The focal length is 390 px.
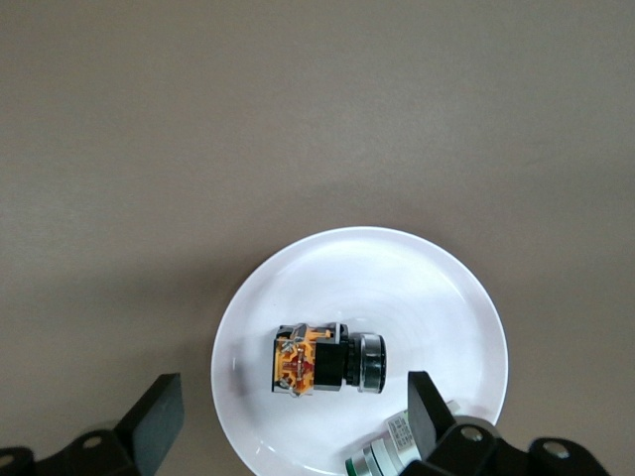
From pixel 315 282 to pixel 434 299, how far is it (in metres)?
0.078

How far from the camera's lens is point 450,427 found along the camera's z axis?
111 mm

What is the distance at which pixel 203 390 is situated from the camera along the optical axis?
0.254 m

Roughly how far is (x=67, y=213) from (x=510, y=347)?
30.3 cm

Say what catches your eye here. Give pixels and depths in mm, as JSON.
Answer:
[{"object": "orange switch", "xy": [326, 360], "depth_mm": 223}]

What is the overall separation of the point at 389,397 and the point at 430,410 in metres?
0.146

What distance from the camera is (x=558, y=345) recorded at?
25.9 cm

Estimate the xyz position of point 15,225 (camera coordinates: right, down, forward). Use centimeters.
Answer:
(-19.2, -0.9, 24.0)

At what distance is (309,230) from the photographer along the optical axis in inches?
9.74

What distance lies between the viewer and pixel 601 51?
0.798ft

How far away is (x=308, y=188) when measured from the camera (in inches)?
9.64

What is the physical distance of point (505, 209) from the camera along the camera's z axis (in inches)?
9.84

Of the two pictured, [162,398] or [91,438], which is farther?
[162,398]

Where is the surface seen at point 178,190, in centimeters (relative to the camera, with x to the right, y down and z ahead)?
(-8.9, -3.1, 24.2)

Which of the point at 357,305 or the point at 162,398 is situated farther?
the point at 357,305

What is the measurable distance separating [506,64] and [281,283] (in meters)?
0.199

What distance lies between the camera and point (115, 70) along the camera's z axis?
23.4 centimetres

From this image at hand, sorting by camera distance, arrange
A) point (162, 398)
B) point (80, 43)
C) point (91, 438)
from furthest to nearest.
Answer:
point (80, 43)
point (162, 398)
point (91, 438)
